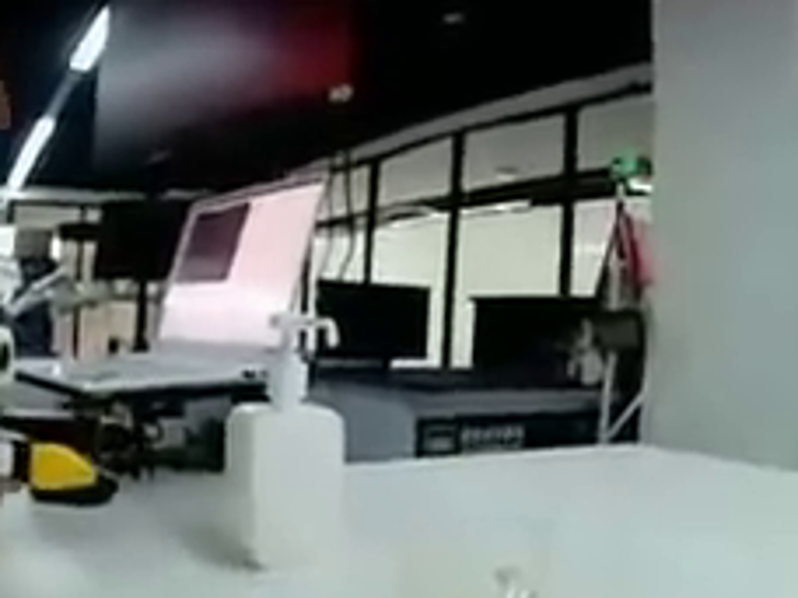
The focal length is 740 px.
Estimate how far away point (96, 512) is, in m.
0.632
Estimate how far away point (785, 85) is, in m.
2.502
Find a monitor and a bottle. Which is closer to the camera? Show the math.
Monitor: pixel (239, 264), depth ≈ 91.4 cm
Bottle: pixel (285, 445), depth ≈ 55.0 cm
Depths: 55.0 < 91.4
Closer: bottle
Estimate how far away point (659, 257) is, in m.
2.926
